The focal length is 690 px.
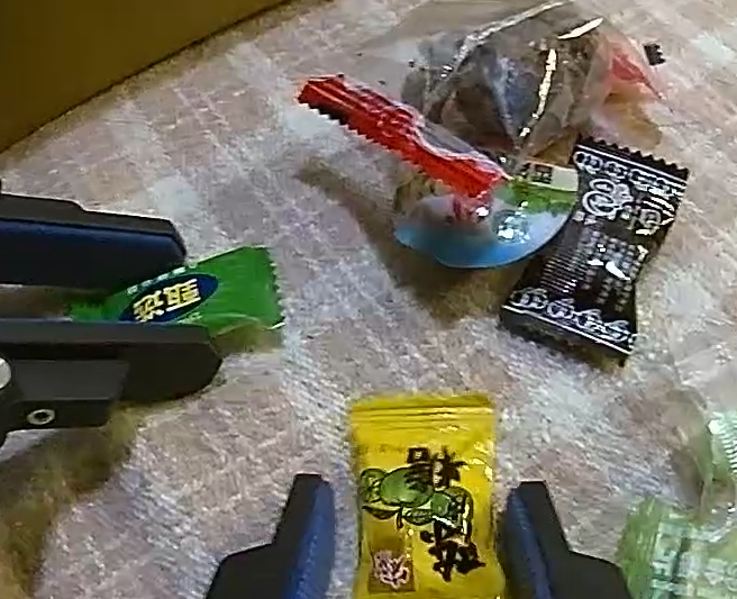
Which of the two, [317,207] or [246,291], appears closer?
[246,291]

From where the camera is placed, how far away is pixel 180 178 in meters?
0.170

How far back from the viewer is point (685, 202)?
15.5 cm

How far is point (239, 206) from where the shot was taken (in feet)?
0.540

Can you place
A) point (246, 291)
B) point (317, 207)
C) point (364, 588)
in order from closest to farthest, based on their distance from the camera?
point (364, 588)
point (246, 291)
point (317, 207)

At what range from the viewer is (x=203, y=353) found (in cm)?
13.2

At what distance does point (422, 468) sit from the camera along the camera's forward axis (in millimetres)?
123

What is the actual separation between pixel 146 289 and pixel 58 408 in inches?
1.66

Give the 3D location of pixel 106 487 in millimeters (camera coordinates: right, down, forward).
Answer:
(-54, 38, 131)

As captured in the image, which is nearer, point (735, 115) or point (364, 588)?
point (364, 588)

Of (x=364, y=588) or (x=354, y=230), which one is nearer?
(x=364, y=588)

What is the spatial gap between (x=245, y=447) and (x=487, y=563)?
52 mm

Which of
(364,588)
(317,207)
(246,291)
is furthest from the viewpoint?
(317,207)

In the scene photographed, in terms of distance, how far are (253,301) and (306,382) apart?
0.020m

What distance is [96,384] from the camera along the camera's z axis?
11.6cm

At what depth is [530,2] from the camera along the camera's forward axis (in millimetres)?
146

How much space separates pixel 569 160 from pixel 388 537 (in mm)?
91

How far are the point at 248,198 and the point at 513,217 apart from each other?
67 millimetres

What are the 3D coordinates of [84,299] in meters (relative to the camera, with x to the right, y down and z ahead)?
(-0.065, 0.000, 0.151)

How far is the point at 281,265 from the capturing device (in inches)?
6.11

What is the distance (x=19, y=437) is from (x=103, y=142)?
8.4 centimetres

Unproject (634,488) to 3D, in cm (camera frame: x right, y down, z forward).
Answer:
(5.1, 3.6, 12.4)

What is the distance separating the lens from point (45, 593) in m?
0.120
